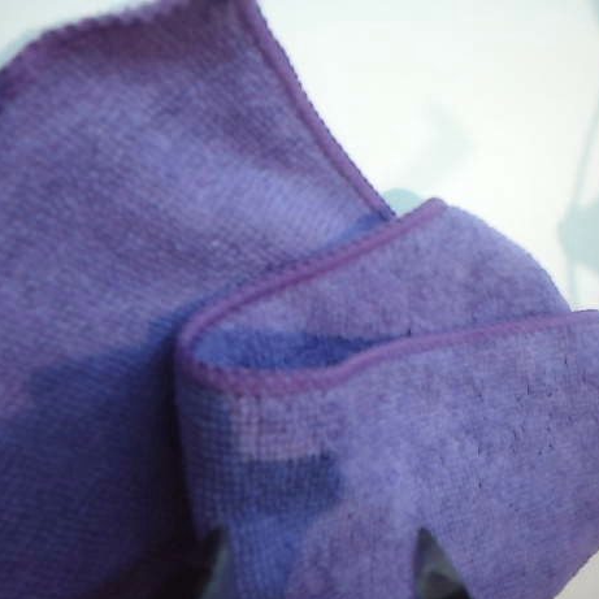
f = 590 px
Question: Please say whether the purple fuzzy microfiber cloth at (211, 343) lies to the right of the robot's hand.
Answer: no

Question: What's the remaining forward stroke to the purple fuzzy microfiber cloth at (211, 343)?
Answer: about 0.034 m

